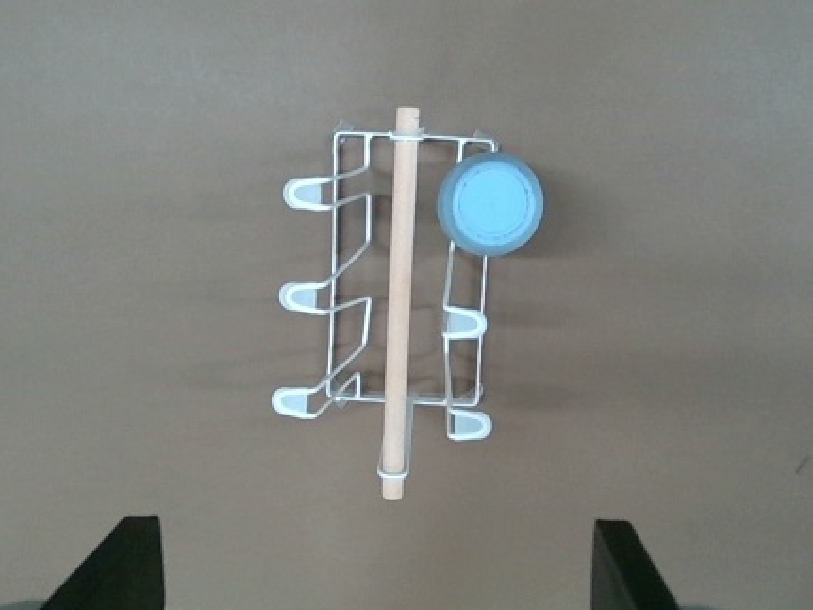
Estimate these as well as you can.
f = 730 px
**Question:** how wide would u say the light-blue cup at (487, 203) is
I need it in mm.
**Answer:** around 66 millimeters

